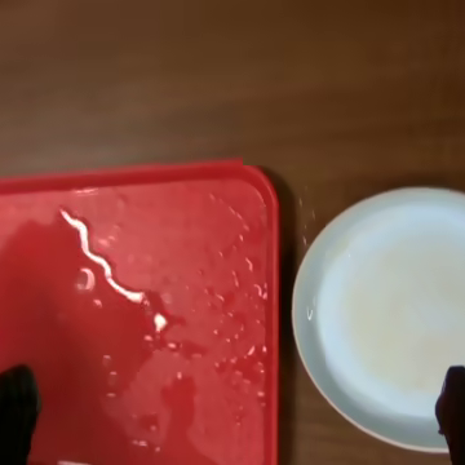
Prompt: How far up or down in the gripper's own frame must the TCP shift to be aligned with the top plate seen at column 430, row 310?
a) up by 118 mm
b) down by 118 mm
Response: b

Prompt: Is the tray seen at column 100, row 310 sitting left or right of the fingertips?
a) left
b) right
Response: a

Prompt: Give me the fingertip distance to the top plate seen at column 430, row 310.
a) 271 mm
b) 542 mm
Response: a

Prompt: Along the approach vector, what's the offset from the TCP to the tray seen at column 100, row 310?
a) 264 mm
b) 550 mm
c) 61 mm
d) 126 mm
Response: a

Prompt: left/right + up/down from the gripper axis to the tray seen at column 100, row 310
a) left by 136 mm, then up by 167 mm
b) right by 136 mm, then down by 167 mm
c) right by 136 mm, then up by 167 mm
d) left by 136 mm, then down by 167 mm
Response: d

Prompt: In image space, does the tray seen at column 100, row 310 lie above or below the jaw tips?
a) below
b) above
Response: b

